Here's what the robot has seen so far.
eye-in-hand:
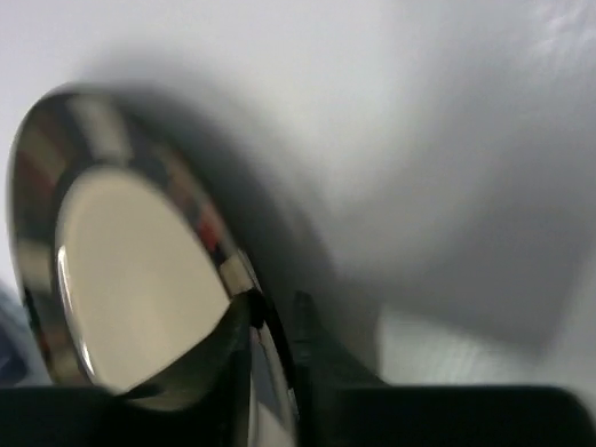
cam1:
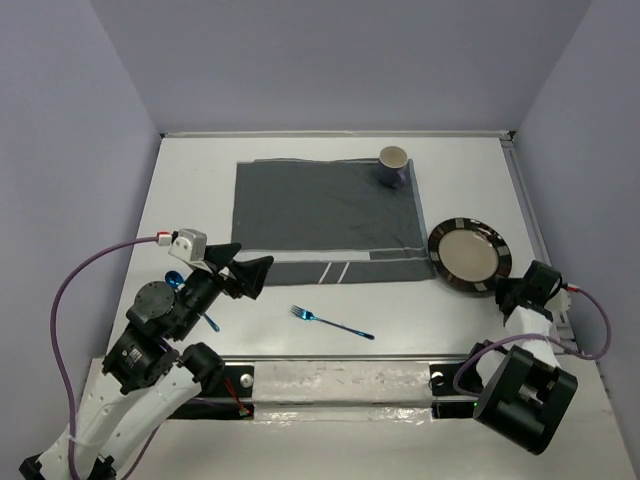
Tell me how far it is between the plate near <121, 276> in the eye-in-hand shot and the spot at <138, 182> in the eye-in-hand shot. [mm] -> About 61 millimeters.
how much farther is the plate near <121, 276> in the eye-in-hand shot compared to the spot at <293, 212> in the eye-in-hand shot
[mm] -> About 66 millimeters.
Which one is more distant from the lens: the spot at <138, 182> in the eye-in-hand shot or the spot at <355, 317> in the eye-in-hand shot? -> The spot at <138, 182> in the eye-in-hand shot.
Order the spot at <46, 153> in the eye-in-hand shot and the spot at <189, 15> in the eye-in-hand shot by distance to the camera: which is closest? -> The spot at <189, 15> in the eye-in-hand shot.
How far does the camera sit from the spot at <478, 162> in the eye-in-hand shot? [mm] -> About 114 millimeters.
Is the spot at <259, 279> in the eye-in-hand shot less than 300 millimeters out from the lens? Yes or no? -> Yes.
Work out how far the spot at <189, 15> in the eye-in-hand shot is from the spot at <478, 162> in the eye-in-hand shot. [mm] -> About 109 millimeters.
